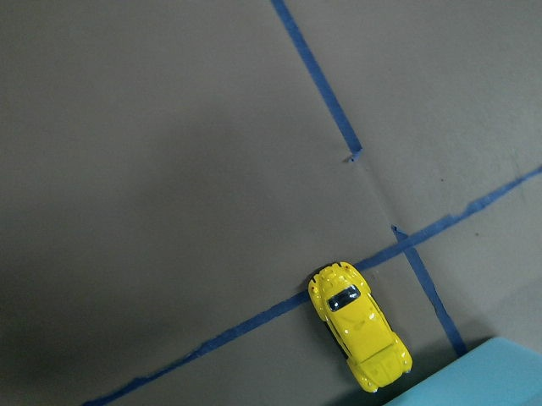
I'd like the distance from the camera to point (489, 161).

334 mm

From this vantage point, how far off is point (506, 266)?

336 mm

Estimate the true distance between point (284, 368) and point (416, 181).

196 mm

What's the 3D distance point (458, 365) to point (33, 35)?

449 mm

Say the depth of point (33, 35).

328 mm

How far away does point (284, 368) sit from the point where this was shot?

336 mm

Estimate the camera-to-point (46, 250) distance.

331 mm

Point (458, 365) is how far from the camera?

322 mm

